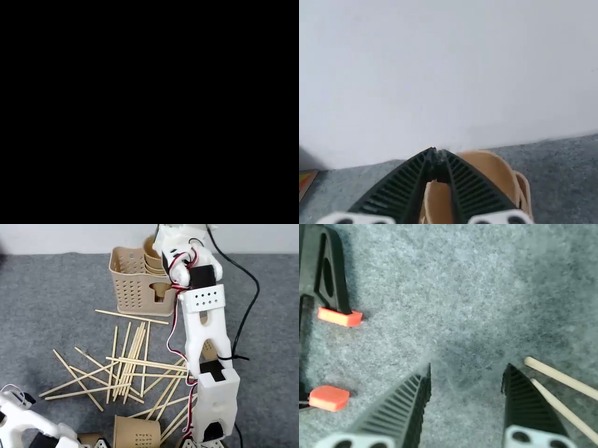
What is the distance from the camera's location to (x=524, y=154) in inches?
14.62

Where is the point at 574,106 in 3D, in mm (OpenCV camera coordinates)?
(183, -8, 318)

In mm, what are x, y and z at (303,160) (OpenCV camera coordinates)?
(-383, 124, 540)

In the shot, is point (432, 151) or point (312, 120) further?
point (312, 120)

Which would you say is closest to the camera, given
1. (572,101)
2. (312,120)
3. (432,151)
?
(432,151)

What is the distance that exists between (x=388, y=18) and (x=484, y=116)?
204 millimetres

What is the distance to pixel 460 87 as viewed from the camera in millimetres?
318

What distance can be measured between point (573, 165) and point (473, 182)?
0.299 metres

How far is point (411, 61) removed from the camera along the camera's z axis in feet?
0.982

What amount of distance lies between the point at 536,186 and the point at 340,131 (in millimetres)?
382

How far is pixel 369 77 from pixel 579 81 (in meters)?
0.305

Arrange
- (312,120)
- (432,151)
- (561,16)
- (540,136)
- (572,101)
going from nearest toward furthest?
(432,151) < (561,16) < (572,101) < (540,136) < (312,120)

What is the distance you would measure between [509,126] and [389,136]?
0.778 ft

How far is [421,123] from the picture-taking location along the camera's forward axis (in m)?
0.388

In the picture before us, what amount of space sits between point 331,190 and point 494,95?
1.416 feet

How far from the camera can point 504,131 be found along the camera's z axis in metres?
0.376

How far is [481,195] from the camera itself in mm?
89

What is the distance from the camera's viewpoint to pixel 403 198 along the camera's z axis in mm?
86

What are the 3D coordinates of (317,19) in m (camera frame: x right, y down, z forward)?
(-0.176, -0.120, 0.272)

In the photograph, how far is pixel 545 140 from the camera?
14.73 inches

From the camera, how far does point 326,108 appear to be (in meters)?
0.388

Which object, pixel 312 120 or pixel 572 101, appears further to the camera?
pixel 312 120

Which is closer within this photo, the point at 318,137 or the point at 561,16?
the point at 561,16
